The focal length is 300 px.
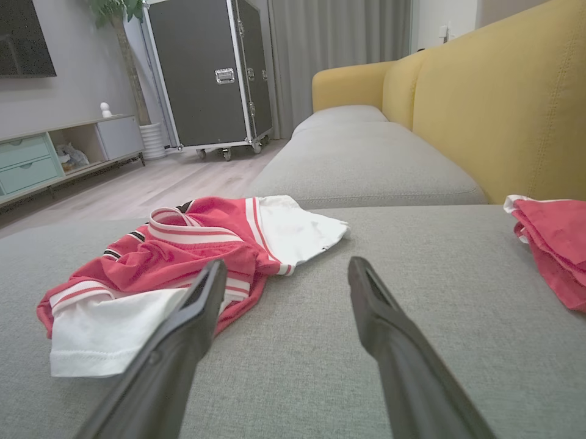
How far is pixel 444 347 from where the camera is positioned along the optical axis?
0.698 ft

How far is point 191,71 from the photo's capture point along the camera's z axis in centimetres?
257.4

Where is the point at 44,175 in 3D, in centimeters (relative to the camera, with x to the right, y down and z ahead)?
(-170.5, -30.7, 200.6)

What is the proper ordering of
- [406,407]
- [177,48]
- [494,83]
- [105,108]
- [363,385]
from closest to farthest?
1. [406,407]
2. [363,385]
3. [494,83]
4. [177,48]
5. [105,108]

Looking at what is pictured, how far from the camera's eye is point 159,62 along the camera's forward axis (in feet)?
8.436

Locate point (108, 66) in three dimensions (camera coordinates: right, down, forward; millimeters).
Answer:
(-1862, -1544, 3053)

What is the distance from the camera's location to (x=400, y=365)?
0.230 feet

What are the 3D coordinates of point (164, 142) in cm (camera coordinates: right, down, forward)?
(-146.5, -87.7, 345.6)

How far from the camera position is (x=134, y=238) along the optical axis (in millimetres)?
292

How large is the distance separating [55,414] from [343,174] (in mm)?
659

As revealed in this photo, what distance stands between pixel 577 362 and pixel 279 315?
212mm

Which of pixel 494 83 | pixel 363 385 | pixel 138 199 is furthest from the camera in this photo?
pixel 138 199

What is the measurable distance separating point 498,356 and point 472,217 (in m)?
0.255

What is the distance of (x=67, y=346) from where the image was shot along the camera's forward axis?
196mm

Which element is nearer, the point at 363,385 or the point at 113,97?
the point at 363,385

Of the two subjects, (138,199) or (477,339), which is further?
(138,199)

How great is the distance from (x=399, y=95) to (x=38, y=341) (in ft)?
6.427

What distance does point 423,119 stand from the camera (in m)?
1.328

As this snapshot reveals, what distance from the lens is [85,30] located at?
2.801 metres

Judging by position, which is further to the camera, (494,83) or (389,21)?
(389,21)

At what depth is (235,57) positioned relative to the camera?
2493 millimetres

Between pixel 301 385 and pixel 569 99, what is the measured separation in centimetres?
62.3

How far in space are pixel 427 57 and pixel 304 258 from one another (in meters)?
1.442
